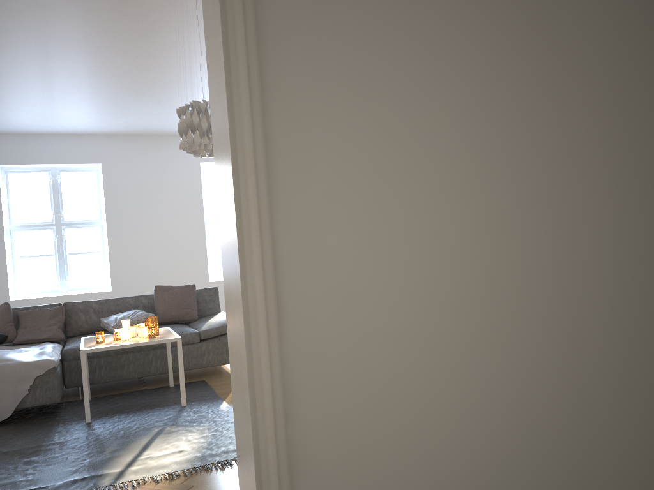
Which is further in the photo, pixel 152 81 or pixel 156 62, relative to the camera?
pixel 152 81

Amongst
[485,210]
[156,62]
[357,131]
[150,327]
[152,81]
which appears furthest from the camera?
[152,81]

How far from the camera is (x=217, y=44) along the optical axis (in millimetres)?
1049

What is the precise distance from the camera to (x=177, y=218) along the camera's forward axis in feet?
26.0

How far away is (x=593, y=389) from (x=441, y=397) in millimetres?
427

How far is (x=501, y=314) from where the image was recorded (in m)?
1.24

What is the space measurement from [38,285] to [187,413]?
463 cm

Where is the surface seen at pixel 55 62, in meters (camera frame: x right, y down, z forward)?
(-2.27, -1.61, 4.74)

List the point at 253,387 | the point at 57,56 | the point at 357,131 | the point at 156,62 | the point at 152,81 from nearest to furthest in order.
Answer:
the point at 253,387
the point at 357,131
the point at 57,56
the point at 156,62
the point at 152,81

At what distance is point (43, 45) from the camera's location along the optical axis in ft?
14.3

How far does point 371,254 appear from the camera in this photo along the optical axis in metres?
1.12

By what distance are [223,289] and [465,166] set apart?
7229 millimetres

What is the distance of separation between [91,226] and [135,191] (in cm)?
77

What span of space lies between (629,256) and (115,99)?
224 inches

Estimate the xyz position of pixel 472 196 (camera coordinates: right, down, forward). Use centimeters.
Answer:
(31, -12, 121)

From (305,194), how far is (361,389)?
0.39 metres

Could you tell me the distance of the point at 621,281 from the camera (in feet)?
4.53

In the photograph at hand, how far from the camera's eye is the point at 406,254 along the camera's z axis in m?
1.15

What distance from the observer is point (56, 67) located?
16.0ft

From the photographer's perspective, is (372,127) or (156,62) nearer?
(372,127)

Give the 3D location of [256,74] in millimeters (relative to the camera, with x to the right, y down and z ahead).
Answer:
(-127, -323, 1017)

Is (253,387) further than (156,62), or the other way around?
(156,62)

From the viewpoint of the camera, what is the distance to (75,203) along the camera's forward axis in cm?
767
